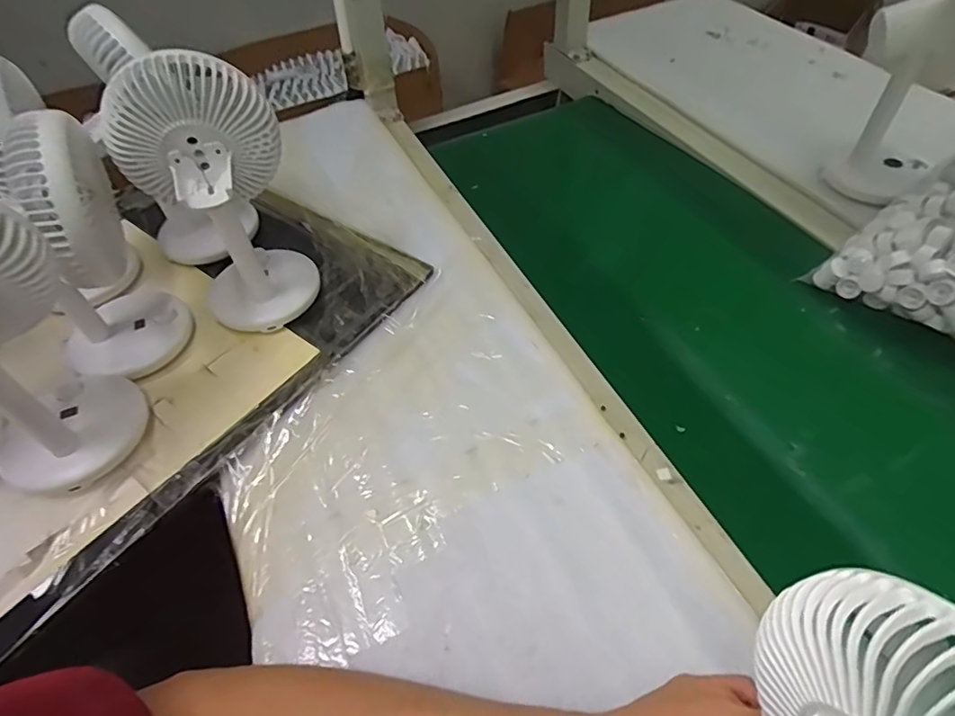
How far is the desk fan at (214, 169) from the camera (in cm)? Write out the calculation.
Edges: (141, 56), (307, 310)
Actual size ≈ 27.8 cm
Size in pixels = sqrt((307 - 141)^2 + (310 - 56)^2) = 303 px
Focal length ≈ 540 px
Depth = focal length * actual size / size in pixels = 540 * 27.8 / 303 = 49.5 cm
